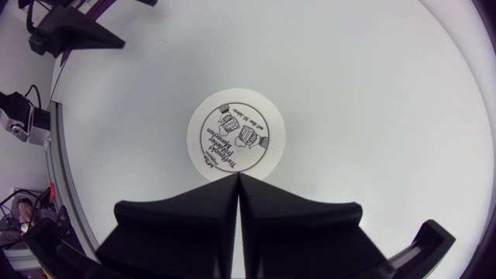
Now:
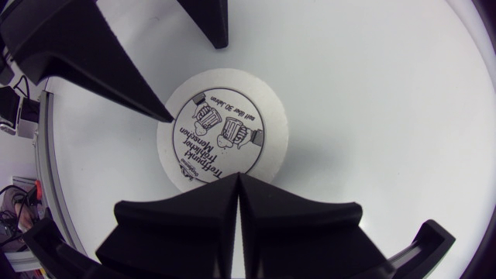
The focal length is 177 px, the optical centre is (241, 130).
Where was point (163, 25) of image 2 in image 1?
[170, 46]
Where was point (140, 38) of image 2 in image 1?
[151, 56]
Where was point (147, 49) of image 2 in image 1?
[159, 66]
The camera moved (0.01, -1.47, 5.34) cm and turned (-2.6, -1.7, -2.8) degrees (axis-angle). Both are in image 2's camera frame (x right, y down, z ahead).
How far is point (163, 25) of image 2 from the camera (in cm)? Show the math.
Same point in image 1: (170, 46)
Lens distortion: too large to triangulate
Depth by eye ≈ 15.7 cm
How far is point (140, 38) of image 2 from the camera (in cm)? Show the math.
Same point in image 1: (151, 56)
Lens distortion: too large to triangulate
Depth by eye ≈ 16.3 cm
